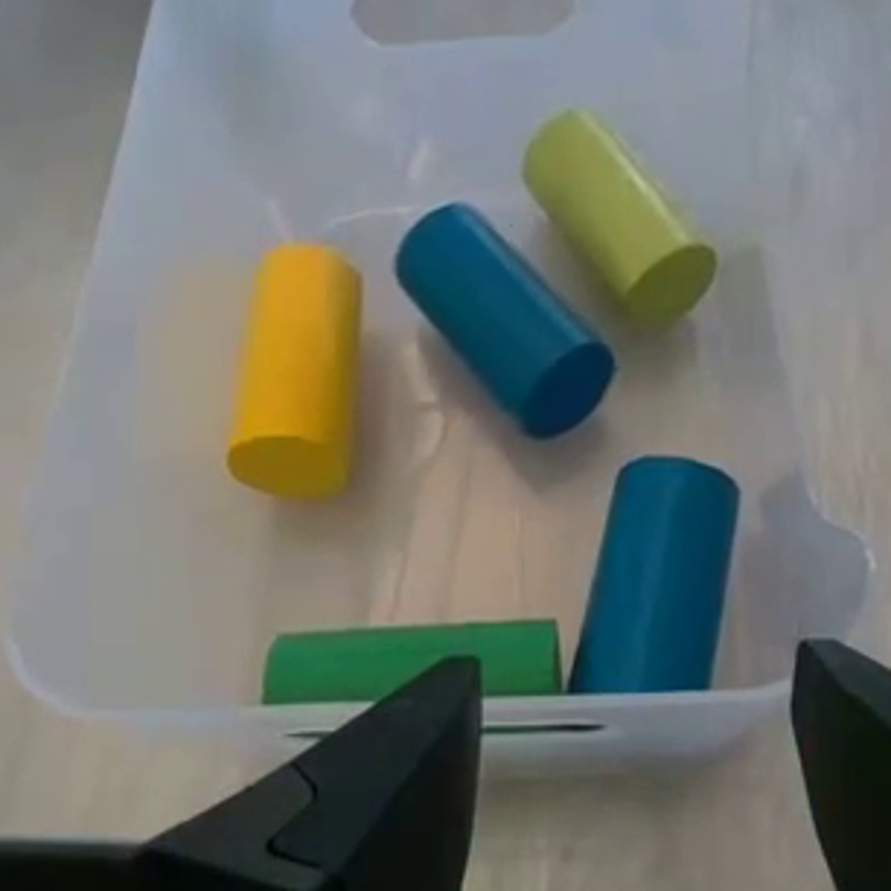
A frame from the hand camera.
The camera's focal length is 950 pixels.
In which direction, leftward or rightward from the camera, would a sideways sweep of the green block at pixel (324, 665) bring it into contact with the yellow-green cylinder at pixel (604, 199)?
rightward

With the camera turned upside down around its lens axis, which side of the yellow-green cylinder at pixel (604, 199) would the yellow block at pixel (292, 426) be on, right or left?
right

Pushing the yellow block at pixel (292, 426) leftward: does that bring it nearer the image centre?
no

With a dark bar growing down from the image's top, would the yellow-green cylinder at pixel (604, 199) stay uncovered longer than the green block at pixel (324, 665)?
no

